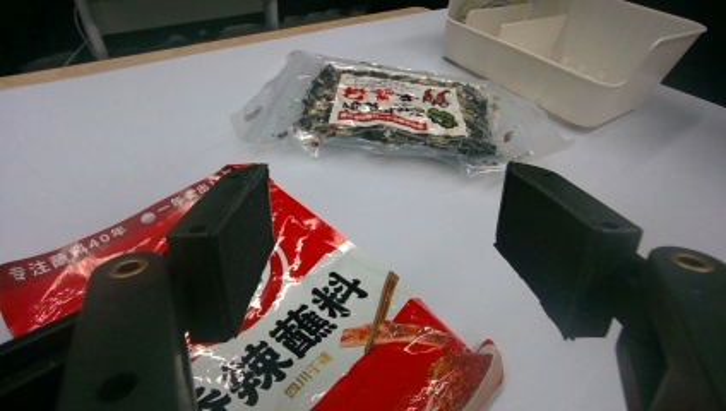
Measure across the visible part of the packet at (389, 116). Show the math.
Real size ≈ 27.5 cm
Edge pixels: (258, 94), (561, 146)
Size in the image = √((561 - 258)² + (146 - 94)²) = 307 px
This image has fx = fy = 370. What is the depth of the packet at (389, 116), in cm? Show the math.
Depth = focal length × real size / size in the image = 370 × 27.5 / 307 = 33.1 cm
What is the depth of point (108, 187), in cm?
25.4
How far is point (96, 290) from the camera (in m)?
0.06
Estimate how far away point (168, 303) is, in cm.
6.1
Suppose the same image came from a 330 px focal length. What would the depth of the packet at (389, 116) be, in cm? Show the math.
Depth = focal length × real size / size in the image = 330 × 27.5 / 307 = 29.6 cm
